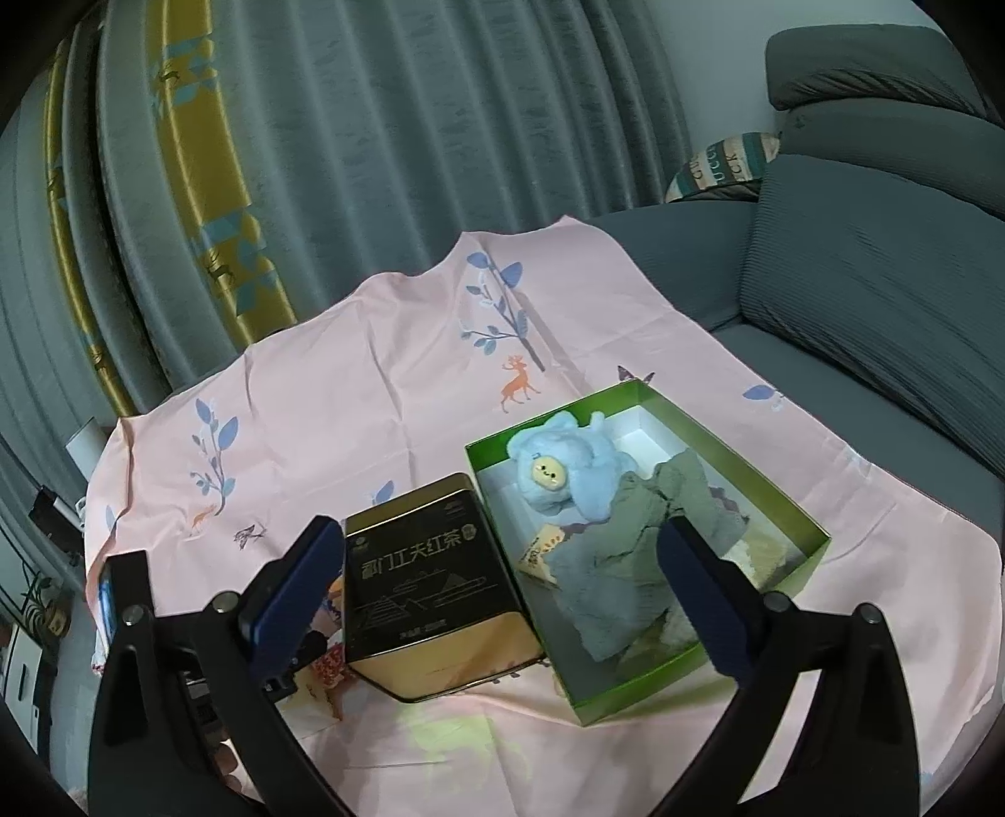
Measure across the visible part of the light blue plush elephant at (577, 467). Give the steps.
Actual size ≈ 9.5 cm
Edge pixels: (521, 494), (617, 450)
Size in pixels = √((617 - 521)² + (494 - 450)²) = 106 px
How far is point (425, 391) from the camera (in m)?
0.568
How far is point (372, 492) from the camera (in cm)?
47.6
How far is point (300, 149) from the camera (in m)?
0.706
